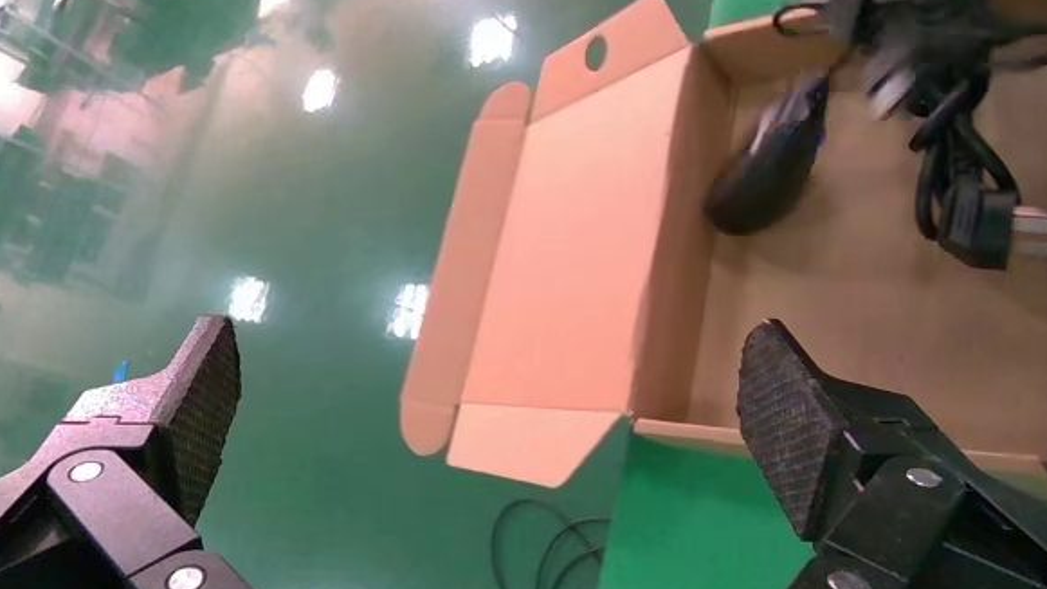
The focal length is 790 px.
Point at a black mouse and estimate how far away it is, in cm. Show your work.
Position in the image: (757, 181)
Endpoints: (727, 233), (830, 87)
Apparent size = √((830 − 727)² + (233 − 87)²) = 179 px
Actual size ≈ 9.4 cm
Distance from the camera = focal length × actual size / apparent size = 790 × 9.4 / 179 = 41.5 cm
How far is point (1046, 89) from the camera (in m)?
0.376
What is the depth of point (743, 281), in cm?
44.9
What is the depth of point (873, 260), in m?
0.405
